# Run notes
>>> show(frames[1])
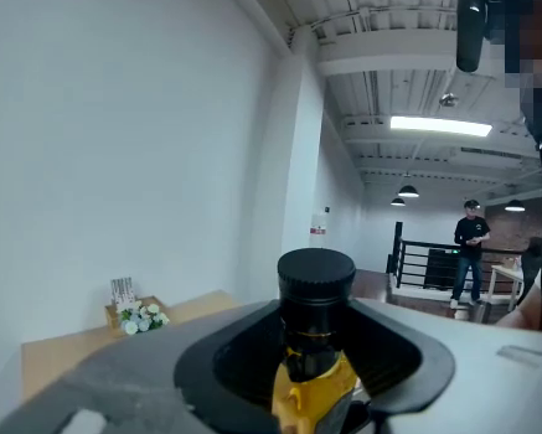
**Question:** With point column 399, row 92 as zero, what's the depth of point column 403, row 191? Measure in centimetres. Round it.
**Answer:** 186 cm

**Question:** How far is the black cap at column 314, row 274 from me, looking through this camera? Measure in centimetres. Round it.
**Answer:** 9 cm

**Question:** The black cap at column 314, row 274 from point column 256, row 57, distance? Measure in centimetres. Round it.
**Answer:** 153 cm

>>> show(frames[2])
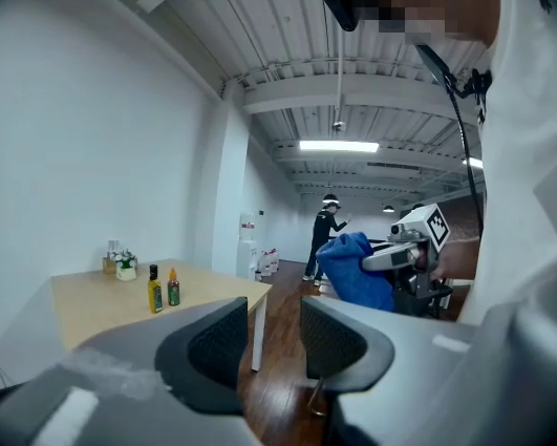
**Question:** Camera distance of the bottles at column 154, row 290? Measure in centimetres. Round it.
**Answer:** 50 cm

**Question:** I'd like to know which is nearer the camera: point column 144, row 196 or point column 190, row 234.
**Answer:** point column 144, row 196

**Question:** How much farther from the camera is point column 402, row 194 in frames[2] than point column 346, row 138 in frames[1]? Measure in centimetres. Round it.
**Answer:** 184 cm

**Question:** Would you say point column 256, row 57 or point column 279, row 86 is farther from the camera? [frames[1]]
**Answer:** point column 279, row 86

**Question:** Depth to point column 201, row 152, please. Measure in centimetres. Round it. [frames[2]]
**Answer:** 154 cm

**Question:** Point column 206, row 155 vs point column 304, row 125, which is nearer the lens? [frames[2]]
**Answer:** point column 206, row 155

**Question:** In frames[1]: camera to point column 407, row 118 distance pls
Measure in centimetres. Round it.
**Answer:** 149 cm

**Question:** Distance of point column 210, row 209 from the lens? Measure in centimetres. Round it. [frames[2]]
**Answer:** 156 cm

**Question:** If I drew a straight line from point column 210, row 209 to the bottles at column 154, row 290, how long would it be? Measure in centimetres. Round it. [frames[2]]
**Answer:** 116 cm

